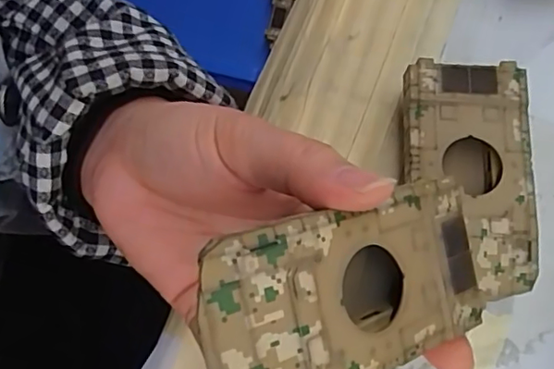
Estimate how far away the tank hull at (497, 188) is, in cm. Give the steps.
Edge pixels: (467, 65), (485, 302)
Actual size: about 10.0 cm
Size in the image = sqrt((485 - 467)^2 + (302 - 65)^2) = 238 px
Focal length: about 560 px
Depth = focal length * actual size / size in the image = 560 * 10.0 / 238 = 23.5 cm
